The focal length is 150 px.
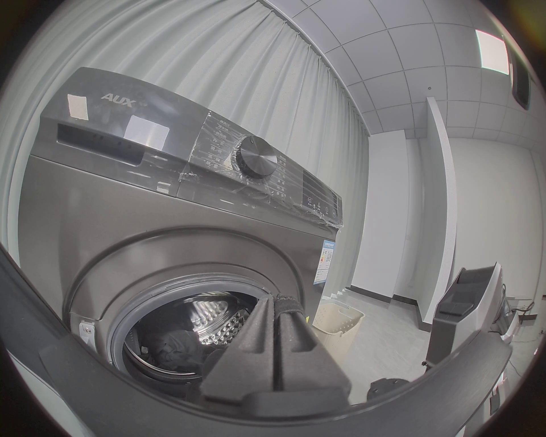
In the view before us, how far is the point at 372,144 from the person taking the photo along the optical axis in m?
2.26

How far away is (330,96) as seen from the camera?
1.40 metres

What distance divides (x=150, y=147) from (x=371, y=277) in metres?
2.63

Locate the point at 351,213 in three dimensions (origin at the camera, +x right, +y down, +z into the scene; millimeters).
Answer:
(1024, -62, 1787)

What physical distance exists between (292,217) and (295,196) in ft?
0.12

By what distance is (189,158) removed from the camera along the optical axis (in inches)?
5.55

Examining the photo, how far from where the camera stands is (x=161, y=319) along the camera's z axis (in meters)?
0.35

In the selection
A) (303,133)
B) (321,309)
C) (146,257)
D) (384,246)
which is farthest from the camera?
(384,246)

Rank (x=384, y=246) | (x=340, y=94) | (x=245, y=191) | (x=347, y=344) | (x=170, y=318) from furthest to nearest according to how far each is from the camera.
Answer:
(x=384, y=246)
(x=340, y=94)
(x=347, y=344)
(x=170, y=318)
(x=245, y=191)

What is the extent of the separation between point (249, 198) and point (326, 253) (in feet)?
0.84

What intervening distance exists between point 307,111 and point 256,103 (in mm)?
561

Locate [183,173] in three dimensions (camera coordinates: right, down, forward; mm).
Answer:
(-98, -49, 143)

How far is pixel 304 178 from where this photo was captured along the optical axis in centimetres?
28.2

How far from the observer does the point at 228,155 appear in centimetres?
17.4

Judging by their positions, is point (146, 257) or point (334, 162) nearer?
point (146, 257)

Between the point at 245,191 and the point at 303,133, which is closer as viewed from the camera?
the point at 245,191

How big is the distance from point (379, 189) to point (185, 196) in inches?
106.86

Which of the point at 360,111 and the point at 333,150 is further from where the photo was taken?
the point at 360,111

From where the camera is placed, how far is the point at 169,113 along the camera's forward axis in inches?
4.90

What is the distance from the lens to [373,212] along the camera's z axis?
2094mm

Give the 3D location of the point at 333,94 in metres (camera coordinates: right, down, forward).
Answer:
(0.759, -1.548, 1.439)

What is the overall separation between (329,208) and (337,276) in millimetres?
1758

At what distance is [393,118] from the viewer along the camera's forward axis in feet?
5.87
